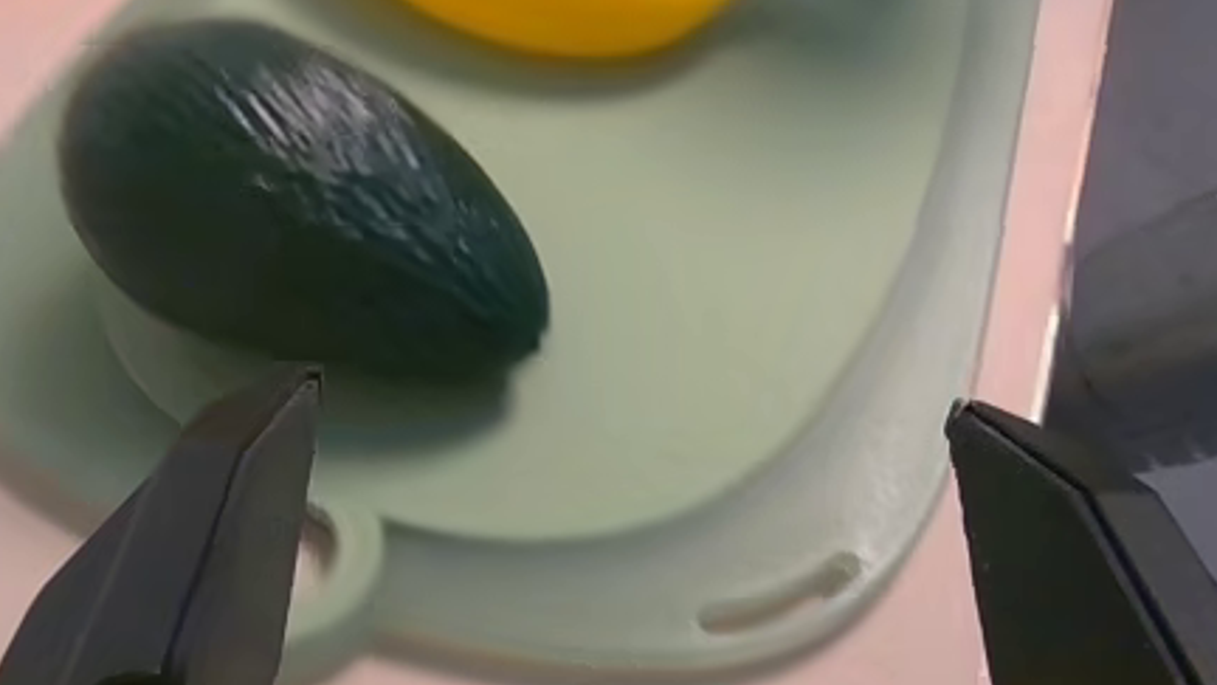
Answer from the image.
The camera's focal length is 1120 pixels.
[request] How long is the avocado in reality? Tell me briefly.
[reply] around 0.091 m
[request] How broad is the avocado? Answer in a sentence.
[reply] It's about 0.052 m across.
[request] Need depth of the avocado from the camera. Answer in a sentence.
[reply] It's roughly 0.178 m from the lens.
